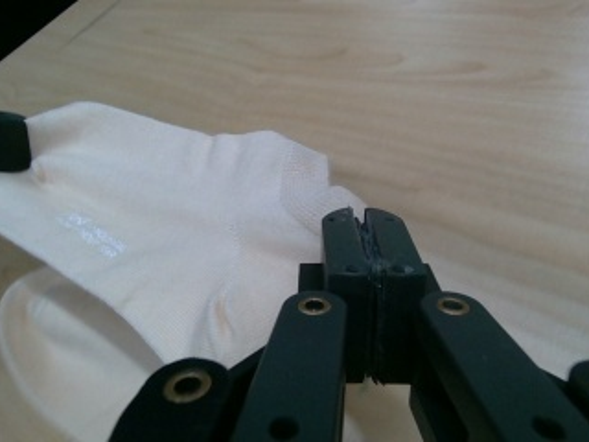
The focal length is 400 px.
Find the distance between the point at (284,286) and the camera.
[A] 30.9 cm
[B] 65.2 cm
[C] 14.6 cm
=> C
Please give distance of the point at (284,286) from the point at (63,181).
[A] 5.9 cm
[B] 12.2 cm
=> B
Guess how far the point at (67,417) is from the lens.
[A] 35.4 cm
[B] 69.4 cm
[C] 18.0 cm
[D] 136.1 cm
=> C
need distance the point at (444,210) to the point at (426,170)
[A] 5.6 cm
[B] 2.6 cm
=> B
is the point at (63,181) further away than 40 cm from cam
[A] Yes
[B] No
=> B
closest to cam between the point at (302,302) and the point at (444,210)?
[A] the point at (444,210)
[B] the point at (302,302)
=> B
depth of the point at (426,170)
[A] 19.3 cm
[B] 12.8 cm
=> A
